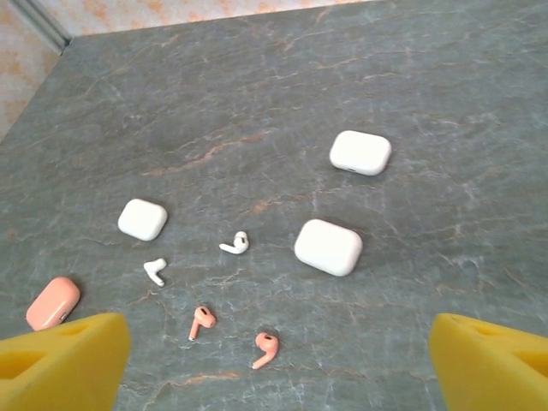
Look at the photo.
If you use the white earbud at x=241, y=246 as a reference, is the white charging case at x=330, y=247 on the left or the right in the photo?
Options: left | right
right
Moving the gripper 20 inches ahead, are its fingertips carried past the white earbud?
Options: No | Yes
Yes
